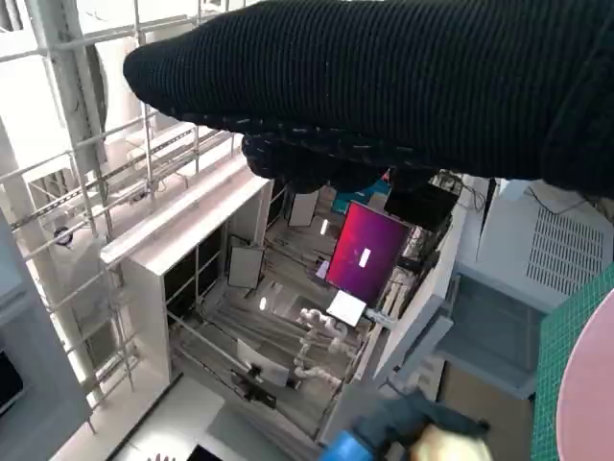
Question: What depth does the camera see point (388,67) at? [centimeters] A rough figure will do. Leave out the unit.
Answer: 6

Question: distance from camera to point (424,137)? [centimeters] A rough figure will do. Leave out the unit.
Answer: 7

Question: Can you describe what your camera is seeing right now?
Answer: I'm looking at a tilted view of a workspace with pale furniture, a white wire grid on the left and a lit screen near the middle. A large black ribbed fabric shape, which looks like a gloved hand, stretches across the top. At the right edge there is part of a pink rounded object over a green surface.

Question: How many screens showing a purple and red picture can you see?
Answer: I can see one screen with a purple and red picture.

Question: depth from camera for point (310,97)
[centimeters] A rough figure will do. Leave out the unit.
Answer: 7

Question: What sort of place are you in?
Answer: I'm indoors, in what looks like a lab or workshop with pale desks and equipment.

